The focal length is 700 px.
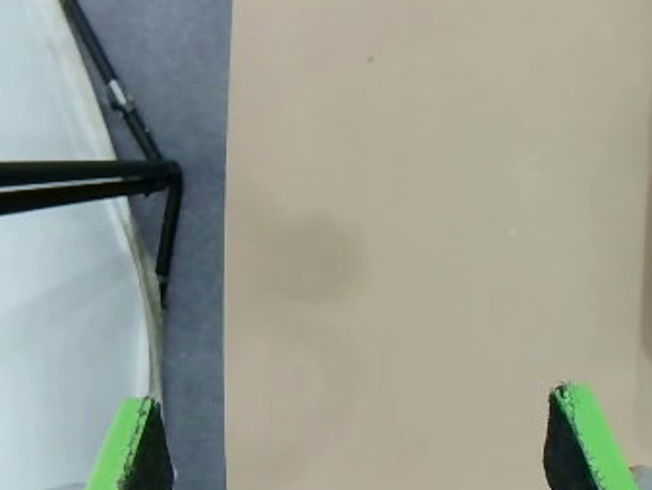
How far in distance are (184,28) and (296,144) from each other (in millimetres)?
948

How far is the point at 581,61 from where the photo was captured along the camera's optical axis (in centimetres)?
36.2

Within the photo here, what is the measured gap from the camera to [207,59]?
4.048ft

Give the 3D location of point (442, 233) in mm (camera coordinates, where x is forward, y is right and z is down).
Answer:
(381, 63, -6)

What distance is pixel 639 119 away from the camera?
363 millimetres

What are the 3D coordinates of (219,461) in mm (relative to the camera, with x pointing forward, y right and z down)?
(1335, -214, 427)

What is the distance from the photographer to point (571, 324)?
381 millimetres

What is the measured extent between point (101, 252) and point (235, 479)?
821 mm

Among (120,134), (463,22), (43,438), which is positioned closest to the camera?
(463,22)

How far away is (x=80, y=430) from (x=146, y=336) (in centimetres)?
27.9

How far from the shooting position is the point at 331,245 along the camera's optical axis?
0.386 meters

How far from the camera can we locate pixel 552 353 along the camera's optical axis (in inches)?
15.13

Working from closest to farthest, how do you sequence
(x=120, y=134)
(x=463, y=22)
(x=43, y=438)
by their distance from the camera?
1. (x=463, y=22)
2. (x=43, y=438)
3. (x=120, y=134)

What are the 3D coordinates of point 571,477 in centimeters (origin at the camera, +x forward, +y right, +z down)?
(11.6, 4.3, 4.2)

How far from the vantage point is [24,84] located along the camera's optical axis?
1.078m

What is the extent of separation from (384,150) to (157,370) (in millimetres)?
970

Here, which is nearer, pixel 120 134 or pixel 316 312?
pixel 316 312

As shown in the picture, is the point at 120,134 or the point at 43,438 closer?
the point at 43,438

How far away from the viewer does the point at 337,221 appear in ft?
1.261

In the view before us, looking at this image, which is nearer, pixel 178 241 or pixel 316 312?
pixel 316 312

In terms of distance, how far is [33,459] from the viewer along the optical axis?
84.8 centimetres

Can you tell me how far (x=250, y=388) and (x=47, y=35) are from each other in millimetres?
1047

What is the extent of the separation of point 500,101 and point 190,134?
958 mm
